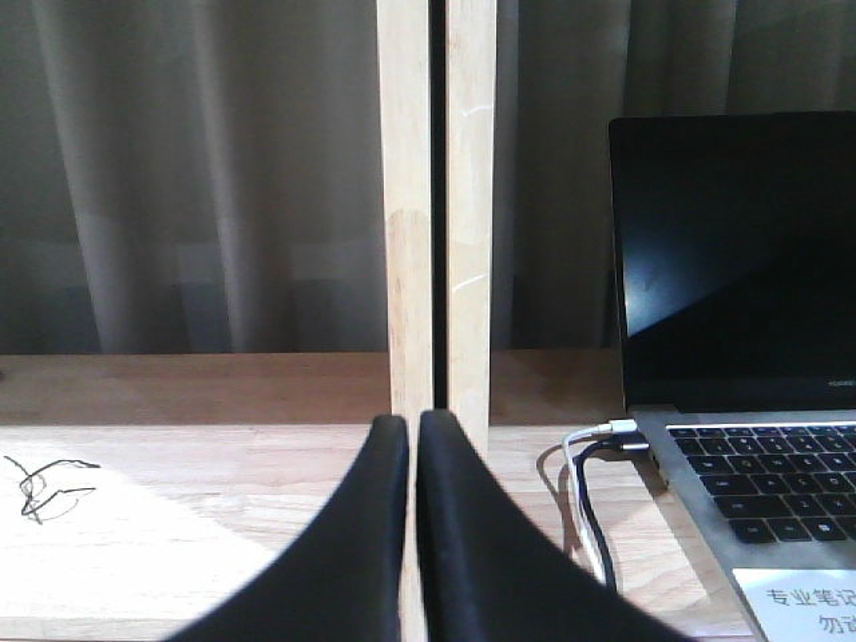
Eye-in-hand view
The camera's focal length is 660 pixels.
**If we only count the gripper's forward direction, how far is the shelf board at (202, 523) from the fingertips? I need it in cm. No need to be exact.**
22 cm.

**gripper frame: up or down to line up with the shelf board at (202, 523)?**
Go down.

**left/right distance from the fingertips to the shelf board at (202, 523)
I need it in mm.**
Something like 122 mm left.

